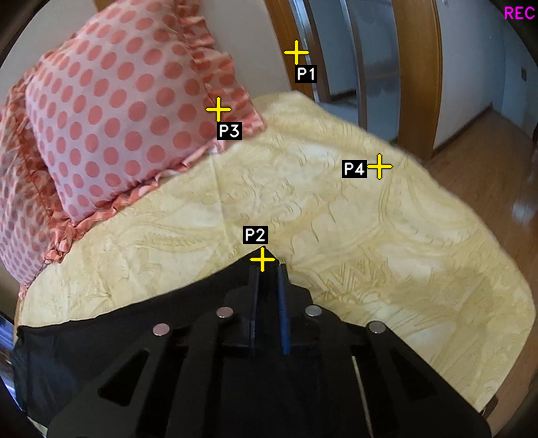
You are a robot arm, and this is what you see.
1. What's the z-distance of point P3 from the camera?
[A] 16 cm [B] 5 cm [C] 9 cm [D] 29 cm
D
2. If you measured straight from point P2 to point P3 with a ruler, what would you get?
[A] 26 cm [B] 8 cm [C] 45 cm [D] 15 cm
A
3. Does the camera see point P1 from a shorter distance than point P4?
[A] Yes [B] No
B
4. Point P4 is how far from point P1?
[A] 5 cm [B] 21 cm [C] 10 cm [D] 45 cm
D
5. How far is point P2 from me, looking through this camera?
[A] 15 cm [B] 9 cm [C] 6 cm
A
